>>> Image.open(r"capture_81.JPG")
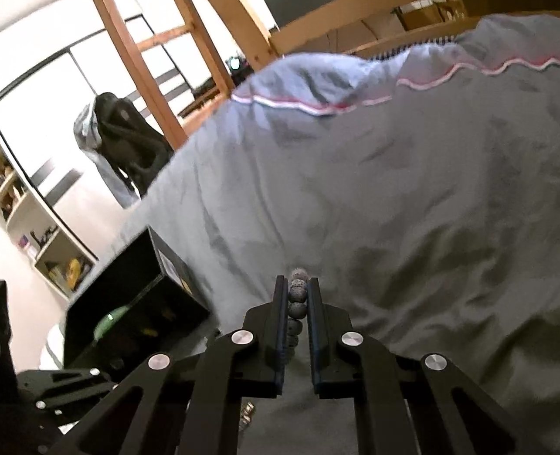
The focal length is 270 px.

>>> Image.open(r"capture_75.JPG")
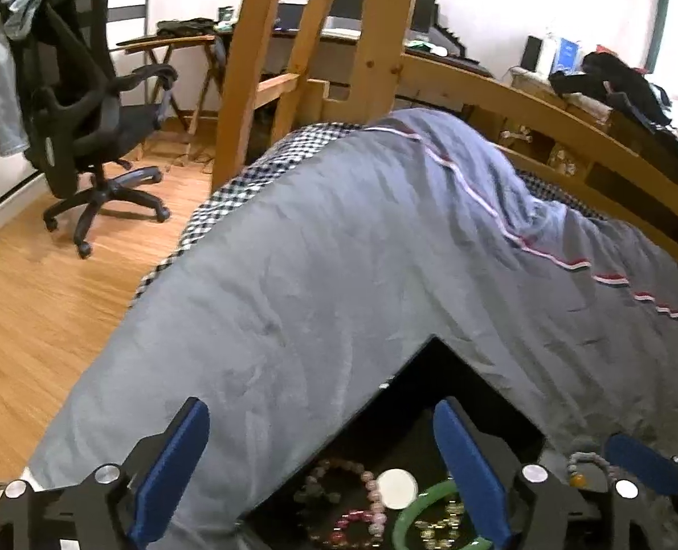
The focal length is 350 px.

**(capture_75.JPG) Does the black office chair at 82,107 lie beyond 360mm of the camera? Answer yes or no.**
yes

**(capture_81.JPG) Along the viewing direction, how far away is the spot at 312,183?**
259mm

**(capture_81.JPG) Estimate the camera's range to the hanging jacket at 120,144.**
1221mm

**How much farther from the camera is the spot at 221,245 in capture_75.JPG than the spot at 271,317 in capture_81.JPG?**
185mm

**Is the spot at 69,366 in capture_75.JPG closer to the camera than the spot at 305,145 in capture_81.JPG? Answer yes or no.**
no

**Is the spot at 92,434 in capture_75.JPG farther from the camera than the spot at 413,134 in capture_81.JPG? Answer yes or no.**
no

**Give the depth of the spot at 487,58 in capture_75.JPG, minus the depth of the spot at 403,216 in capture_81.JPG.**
1317mm

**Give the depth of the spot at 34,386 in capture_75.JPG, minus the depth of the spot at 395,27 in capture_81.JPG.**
-505mm

